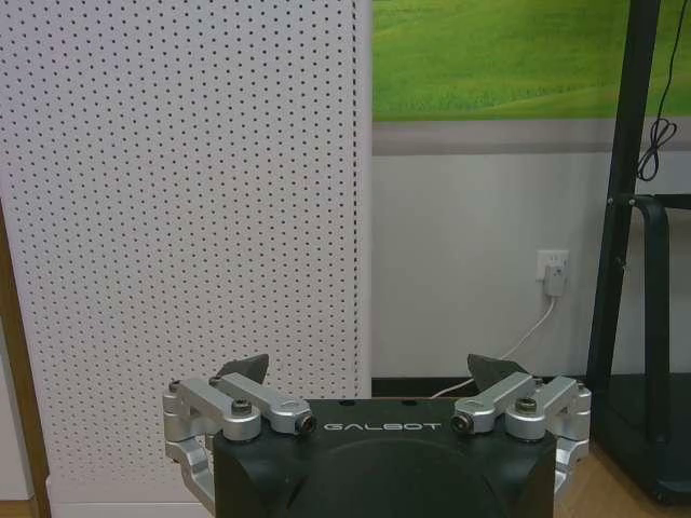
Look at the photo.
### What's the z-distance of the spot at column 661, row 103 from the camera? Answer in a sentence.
The spot at column 661, row 103 has a depth from the camera of 1.055 metres.

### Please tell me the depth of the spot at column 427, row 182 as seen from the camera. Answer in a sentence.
The distance between the lens and the spot at column 427, row 182 is 1.123 metres.

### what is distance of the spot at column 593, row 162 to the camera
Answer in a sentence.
From the lens, the spot at column 593, row 162 is about 1.103 metres away.

